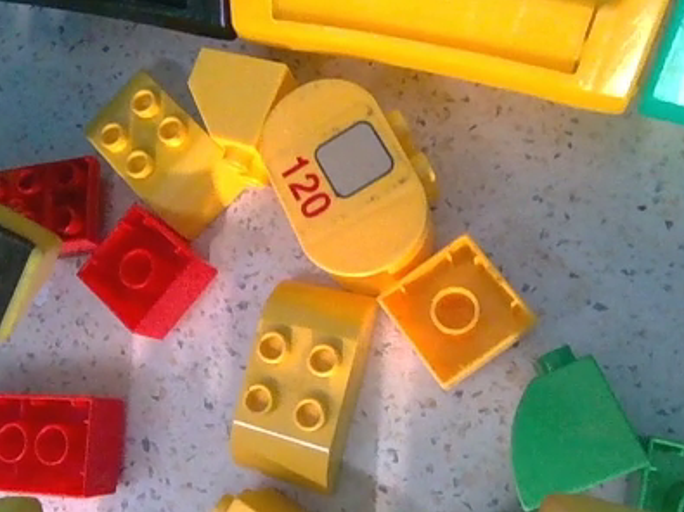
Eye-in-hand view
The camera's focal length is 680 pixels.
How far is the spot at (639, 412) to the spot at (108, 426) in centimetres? 16.3 cm
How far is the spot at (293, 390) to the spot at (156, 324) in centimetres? 5.3 cm
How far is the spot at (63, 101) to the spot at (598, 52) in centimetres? 19.8 cm
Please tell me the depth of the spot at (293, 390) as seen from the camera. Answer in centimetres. 19.9 cm
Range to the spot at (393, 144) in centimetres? 19.7 cm
